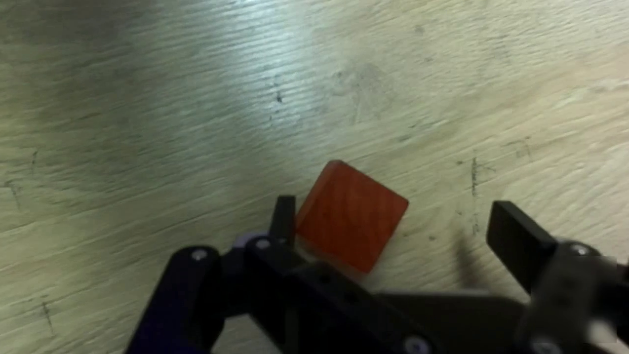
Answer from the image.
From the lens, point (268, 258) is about 11 cm away.
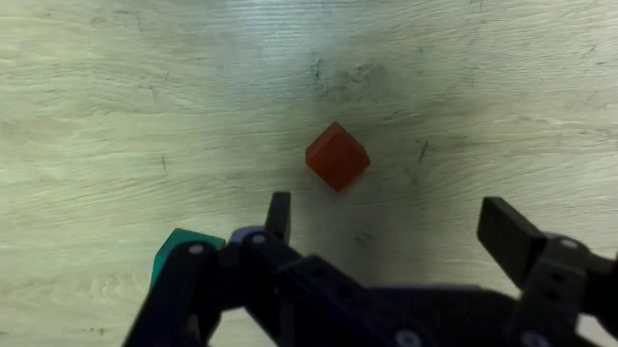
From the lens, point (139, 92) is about 31 cm away.
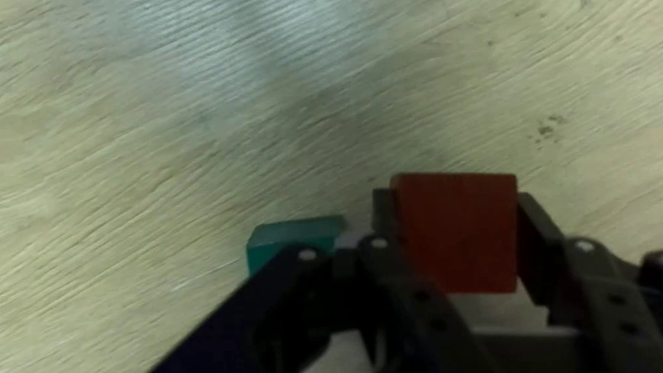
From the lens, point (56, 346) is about 30 cm away.
